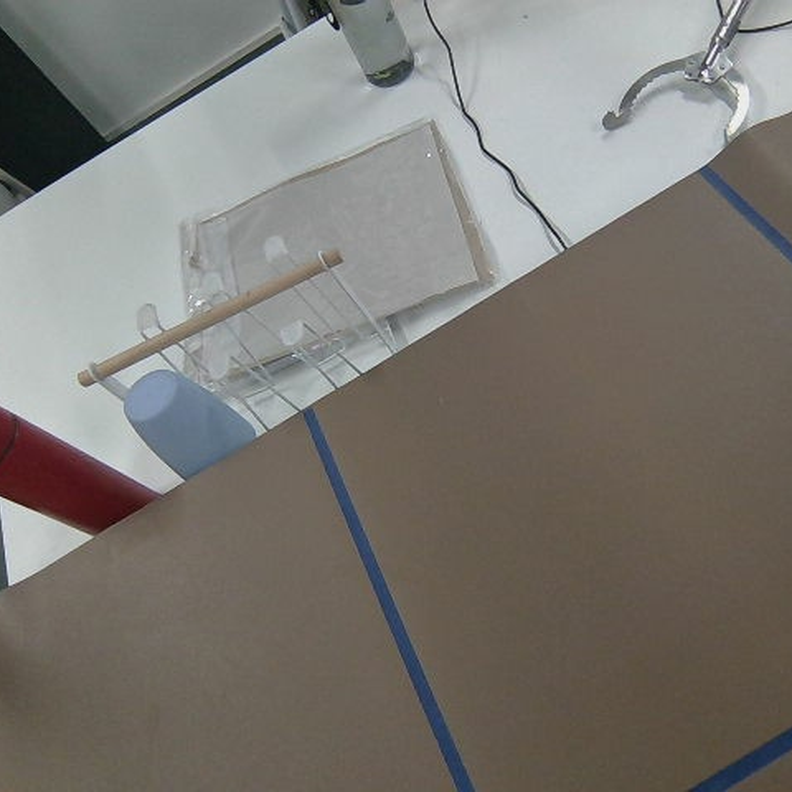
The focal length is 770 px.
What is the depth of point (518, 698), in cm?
50.5
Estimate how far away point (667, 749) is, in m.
0.47
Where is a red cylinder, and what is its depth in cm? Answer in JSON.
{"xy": [15, 461], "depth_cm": 60.1}
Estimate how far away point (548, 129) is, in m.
0.89
